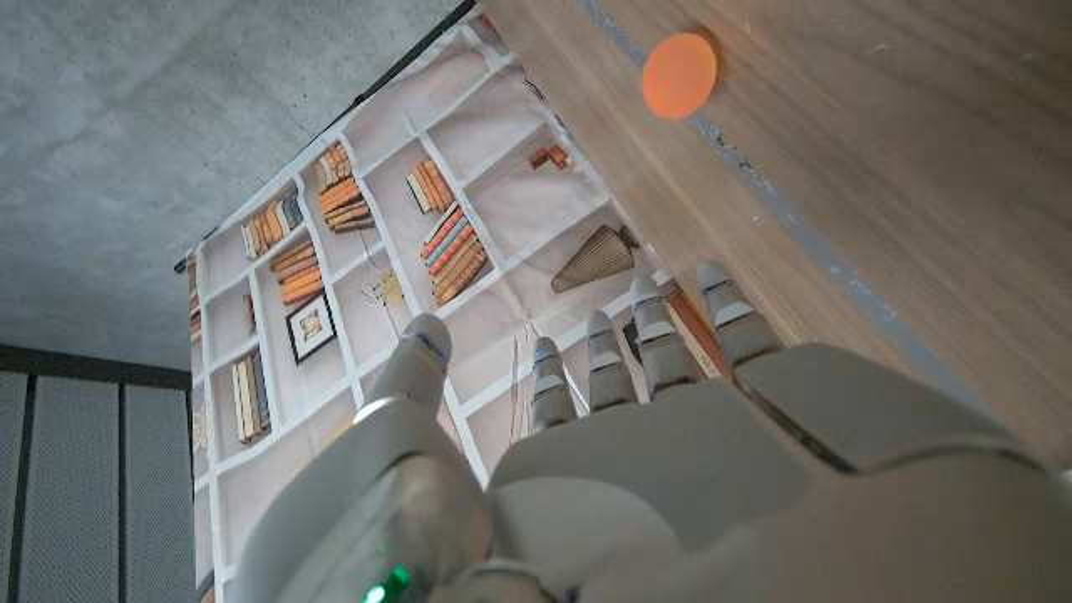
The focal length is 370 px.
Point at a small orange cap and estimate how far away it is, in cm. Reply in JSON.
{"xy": [679, 76], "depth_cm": 22.6}
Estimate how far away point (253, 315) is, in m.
0.72
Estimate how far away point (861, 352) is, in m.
0.23
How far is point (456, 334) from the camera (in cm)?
55.9
